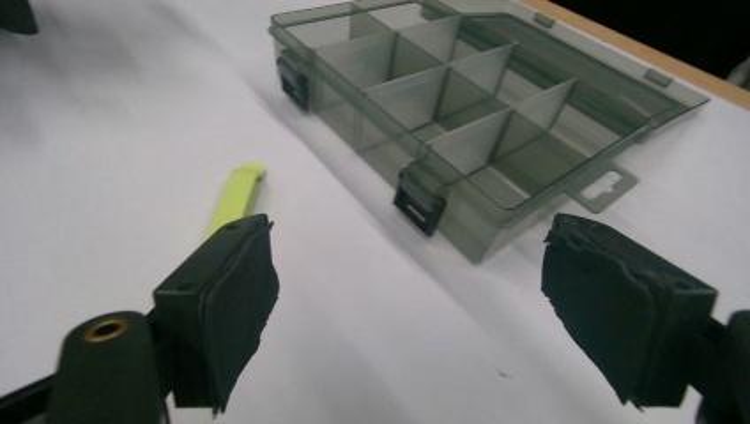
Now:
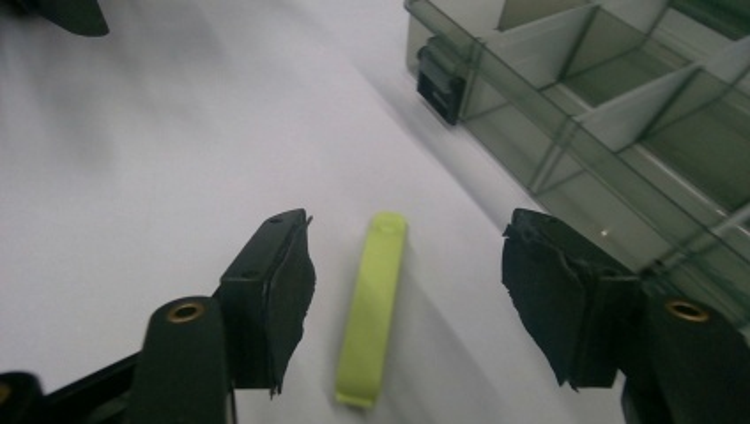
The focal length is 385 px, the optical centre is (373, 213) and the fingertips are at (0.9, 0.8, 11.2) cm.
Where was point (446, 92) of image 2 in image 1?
[296, 86]
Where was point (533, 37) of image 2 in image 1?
[355, 52]
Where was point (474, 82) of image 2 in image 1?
[315, 80]
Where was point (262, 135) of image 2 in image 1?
[165, 121]
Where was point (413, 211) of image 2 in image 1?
[272, 162]
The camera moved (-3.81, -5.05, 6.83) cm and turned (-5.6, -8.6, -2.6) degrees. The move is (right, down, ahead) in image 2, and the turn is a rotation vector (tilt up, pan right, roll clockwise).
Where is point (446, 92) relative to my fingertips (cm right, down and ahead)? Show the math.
Match in image 1: (296, 86)
Lens distortion: small
With the camera's turn undone = (296, 86) rotated by (5.6, 8.6, 2.6) degrees = (360, 43)
Disparity in x = 360 - 446 = -86 px
Pixels from centre = 360 - 373 = -13 px
Depth = (focal length * move right - pixels from centre * move ahead) / disparity = (385 * (-3.81) - (-13) * 6.83) / (-86) = (-1466.85 - (-88.79)) / (-86) = -1378.06 / (-86) = 16.0 cm
Right of the camera = (x - centre x) * depth / focal length = (446 - 373) * 16.0 / 385 = 3.0 cm
Down from the camera = (y - centre y) * depth / focal length = (92 - 213) * 16.0 / 385 = -5.0 cm
From the fingertips = (right, down, depth) - fingertips = (3.0, -5.0, 16.0) - (0.9, 0.8, 11.2) = (2.1, -5.8, 4.8) cm
Would the fingertips close on that exact spot? no
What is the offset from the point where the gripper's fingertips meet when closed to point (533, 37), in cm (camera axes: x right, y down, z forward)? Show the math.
Match in image 1: (355, 52)
Lens distortion: small
With the camera's turn undone = (355, 52) rotated by (5.6, 8.6, 2.6) degrees = (422, 5)
Disparity in x = 422 - 533 = -111 px
Pixels from centre = 422 - 373 = 49 px
Depth = (focal length * move right - pixels from centre * move ahead) / disparity = (385 * (-3.81) - 49 * 6.83) / (-111) = (-1466.85 - 334.67) / (-111) = -1801.52 / (-111) = 16.2 cm
Right of the camera = (x - centre x) * depth / focal length = (533 - 373) * 16.2 / 385 = 6.7 cm
Down from the camera = (y - centre y) * depth / focal length = (37 - 213) * 16.2 / 385 = -7.4 cm
From the fingertips = (right, down, depth) - fingertips = (6.7, -7.4, 16.2) - (0.9, 0.8, 11.2) = (5.8, -8.2, 5.0) cm
Would the fingertips close on that exact spot? no
